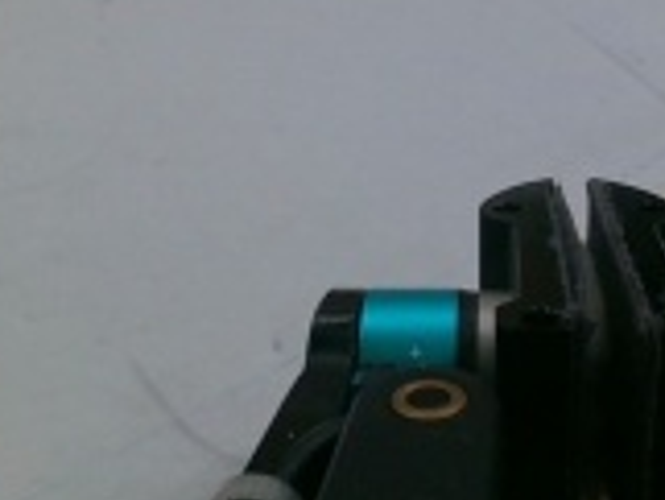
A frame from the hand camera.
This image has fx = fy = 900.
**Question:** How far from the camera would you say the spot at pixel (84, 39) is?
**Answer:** 21.9cm

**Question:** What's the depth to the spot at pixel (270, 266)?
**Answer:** 17.6cm

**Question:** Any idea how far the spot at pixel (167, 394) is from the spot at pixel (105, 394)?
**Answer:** 1.0cm

